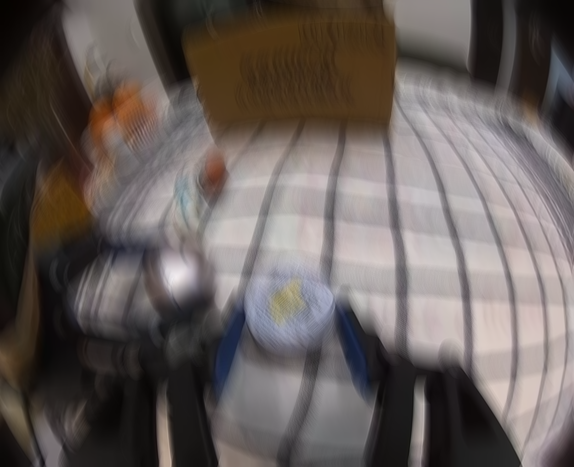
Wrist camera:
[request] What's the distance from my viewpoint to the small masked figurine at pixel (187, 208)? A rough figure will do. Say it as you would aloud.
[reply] seven inches
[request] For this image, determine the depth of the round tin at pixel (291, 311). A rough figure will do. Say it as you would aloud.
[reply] four inches
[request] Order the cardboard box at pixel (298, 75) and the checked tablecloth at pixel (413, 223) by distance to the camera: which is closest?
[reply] the checked tablecloth
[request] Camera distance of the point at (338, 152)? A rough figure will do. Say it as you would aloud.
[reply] eight inches
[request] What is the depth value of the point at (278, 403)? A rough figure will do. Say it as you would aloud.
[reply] four inches
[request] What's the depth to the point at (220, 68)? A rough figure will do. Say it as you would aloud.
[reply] seven inches
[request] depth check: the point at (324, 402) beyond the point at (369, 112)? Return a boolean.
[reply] false
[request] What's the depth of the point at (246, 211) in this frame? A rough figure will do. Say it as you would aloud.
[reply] seven inches
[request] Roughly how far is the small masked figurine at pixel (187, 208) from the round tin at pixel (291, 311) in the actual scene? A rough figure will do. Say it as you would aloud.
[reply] five inches
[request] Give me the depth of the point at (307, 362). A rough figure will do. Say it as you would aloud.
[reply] five inches
